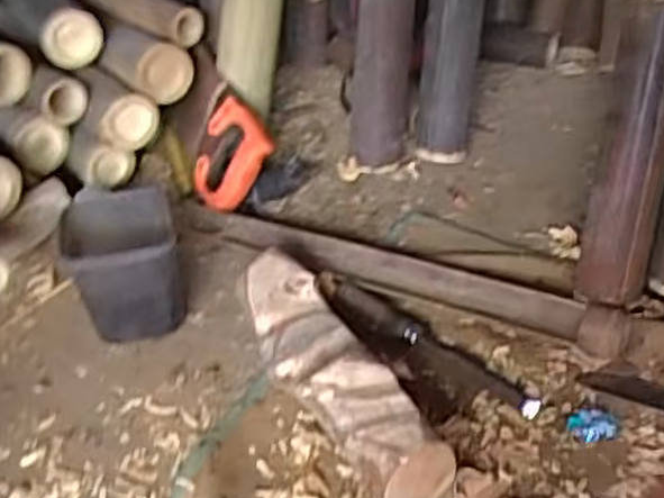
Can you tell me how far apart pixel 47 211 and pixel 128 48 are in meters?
0.243

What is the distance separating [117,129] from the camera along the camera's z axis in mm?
1039

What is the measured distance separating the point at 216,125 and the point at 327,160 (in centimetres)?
15.3

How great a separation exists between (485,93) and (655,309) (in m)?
0.481

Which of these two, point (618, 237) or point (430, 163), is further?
point (430, 163)

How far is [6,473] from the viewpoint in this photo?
773 millimetres

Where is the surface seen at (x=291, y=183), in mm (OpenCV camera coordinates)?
(-50, -81, 1040)

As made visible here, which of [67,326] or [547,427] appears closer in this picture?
[547,427]

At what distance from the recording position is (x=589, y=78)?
1168 millimetres

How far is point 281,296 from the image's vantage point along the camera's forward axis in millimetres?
837

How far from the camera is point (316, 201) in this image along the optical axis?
102.7cm

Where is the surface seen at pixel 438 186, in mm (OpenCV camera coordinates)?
(131, -77, 1015)

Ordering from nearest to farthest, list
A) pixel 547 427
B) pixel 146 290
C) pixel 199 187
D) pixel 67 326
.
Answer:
pixel 547 427
pixel 146 290
pixel 67 326
pixel 199 187

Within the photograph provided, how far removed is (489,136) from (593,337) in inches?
15.50

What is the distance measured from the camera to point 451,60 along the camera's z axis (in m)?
1.049

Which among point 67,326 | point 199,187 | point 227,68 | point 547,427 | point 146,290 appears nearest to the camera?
point 547,427

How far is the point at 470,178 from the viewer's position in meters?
1.019

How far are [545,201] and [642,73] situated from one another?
0.828ft

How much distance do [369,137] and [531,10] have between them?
1.182 feet

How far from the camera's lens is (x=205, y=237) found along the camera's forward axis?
3.176 ft

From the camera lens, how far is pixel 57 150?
1062mm

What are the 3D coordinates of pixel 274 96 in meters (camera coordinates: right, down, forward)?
(-0.085, -0.227, 1.238)

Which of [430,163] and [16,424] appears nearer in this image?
[16,424]
